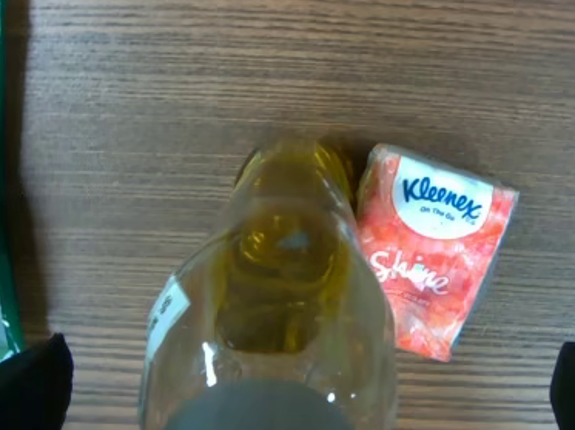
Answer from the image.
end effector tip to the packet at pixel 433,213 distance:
97 millimetres
